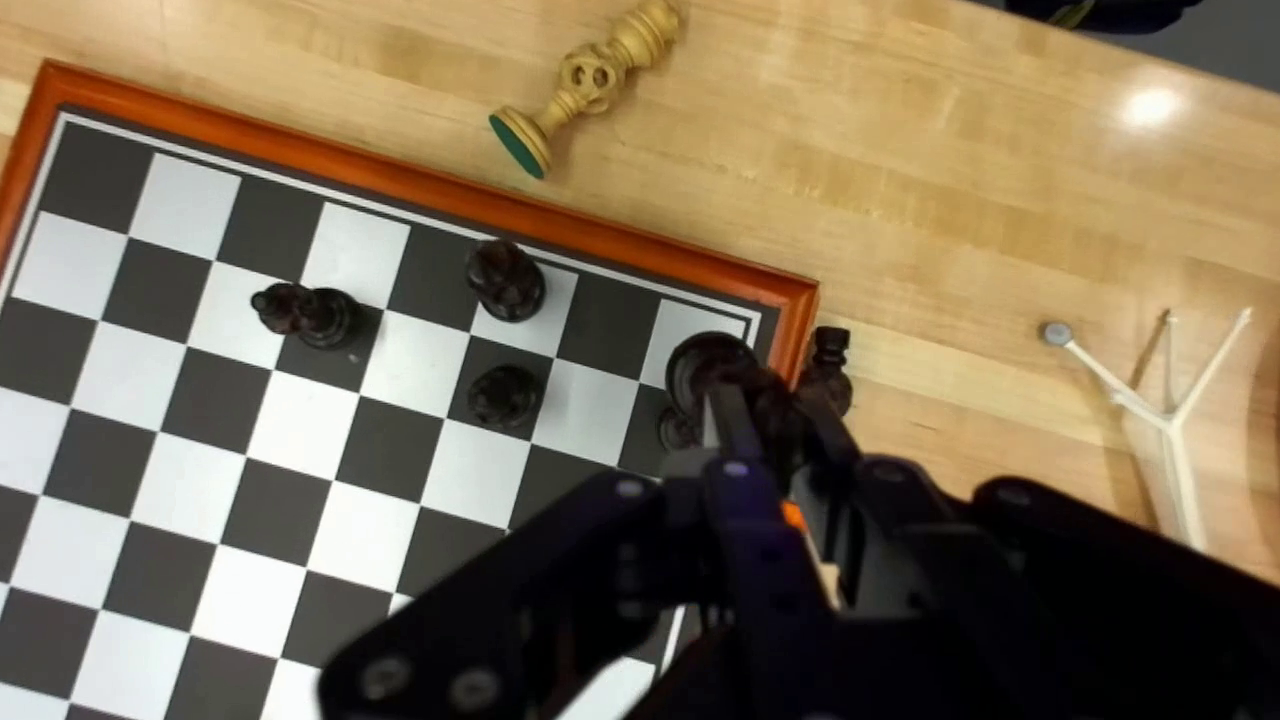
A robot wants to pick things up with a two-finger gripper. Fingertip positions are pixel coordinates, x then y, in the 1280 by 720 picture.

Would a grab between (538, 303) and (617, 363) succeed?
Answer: No

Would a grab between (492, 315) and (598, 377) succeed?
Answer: No

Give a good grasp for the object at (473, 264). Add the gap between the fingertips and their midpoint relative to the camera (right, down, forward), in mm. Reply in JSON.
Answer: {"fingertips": [[465, 249], [547, 306]], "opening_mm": 38, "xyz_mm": [-52, -32, 282]}

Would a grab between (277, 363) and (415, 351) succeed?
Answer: No

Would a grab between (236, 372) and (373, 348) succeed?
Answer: No

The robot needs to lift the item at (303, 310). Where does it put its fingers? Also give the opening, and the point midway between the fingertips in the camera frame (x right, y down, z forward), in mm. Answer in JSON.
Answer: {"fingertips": [[282, 363], [315, 262]], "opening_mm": 42, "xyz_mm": [-136, -19, 291]}

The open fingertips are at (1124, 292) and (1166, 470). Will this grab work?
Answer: No

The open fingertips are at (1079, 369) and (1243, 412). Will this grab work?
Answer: No

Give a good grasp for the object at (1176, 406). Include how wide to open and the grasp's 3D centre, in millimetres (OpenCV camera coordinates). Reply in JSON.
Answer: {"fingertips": [[1049, 379], [1212, 465]], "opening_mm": 89, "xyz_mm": [234, 29, 352]}

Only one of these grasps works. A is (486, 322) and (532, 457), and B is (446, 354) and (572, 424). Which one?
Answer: B

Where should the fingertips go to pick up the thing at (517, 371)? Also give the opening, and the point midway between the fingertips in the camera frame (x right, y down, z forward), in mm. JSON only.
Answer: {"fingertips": [[503, 447], [514, 347]], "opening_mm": 42, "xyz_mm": [-56, 15, 306]}

